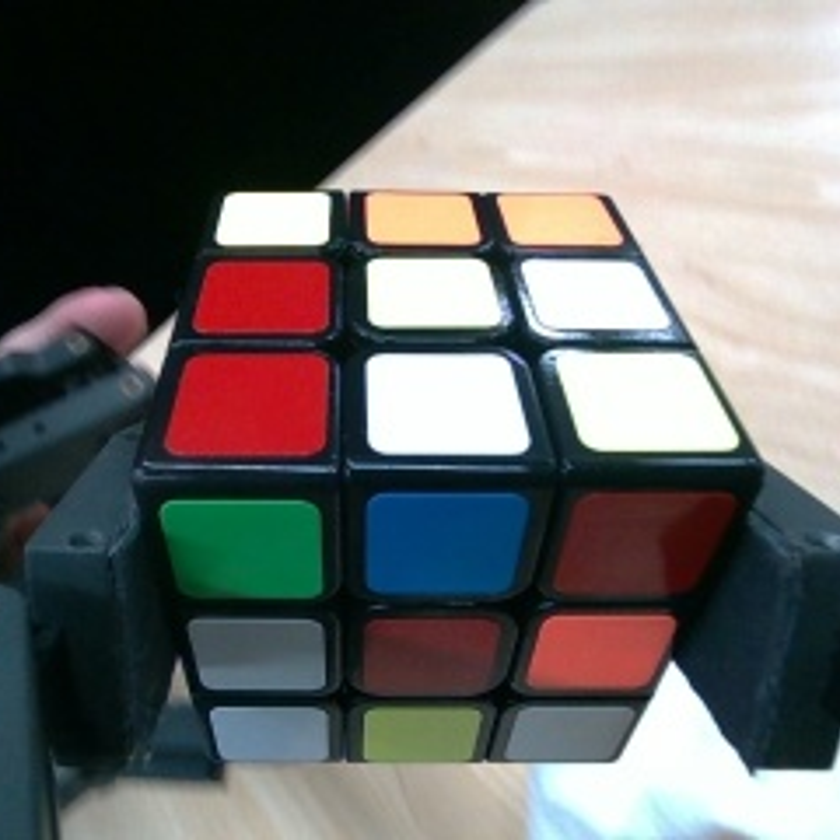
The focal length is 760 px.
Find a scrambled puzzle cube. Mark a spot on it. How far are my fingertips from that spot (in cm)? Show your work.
Where the fingertips would meet: at (411, 464), depth ≈ 11.2 cm
Scrambled puzzle cube: at (449, 477), depth ≈ 7.0 cm
Ahead = object depth - fingertip depth = 7.0 - 11.2 = -4.2 cm
Right of the fingertips ≈ 0.0 cm
Down from the fingertips ≈ -0.1 cm
Total distance = √(ahead² + right² + down²) = √((-4.2)² + 0.0² + (-0.1)²) = 4.2 cm
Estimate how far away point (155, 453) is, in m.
0.072
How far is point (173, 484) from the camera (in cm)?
7.1
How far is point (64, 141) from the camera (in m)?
0.880
